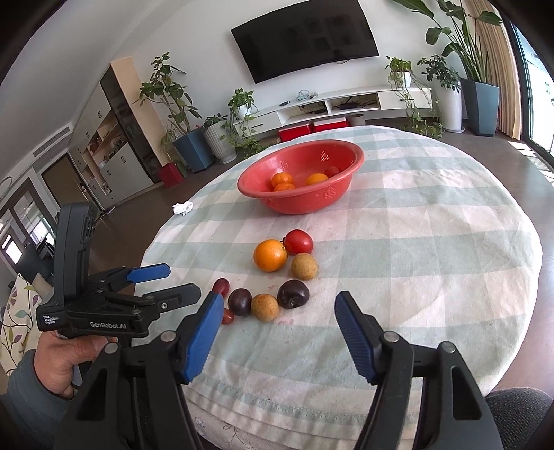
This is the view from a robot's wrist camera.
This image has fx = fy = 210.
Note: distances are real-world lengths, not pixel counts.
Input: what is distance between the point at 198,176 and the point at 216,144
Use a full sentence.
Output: The real-world distance between the point at 198,176 and the point at 216,144 is approximately 19.3 inches.
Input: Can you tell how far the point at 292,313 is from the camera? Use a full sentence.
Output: The distance between the camera and the point at 292,313 comes out to 7.6 inches.
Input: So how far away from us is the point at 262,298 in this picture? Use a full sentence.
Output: Seen from the camera, the point at 262,298 lies at a depth of 7.6 inches.
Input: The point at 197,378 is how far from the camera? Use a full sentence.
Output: Relative to the camera, the point at 197,378 sits at a depth of 6.4 inches.
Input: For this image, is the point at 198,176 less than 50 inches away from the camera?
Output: no
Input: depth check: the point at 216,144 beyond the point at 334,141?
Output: yes
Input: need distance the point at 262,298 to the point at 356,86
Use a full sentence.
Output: distance from the point at 262,298 to the point at 356,86 is roughly 91.7 inches
